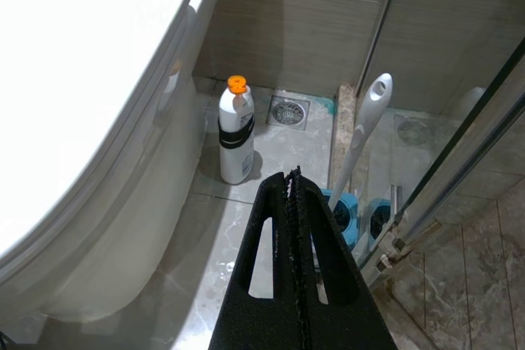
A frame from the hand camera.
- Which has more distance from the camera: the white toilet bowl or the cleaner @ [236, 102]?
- the cleaner
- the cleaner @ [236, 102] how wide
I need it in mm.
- roughly 65 millimetres
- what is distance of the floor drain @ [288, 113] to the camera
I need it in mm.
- roughly 963 millimetres
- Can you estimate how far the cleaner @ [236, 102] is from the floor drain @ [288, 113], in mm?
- roughly 345 millimetres
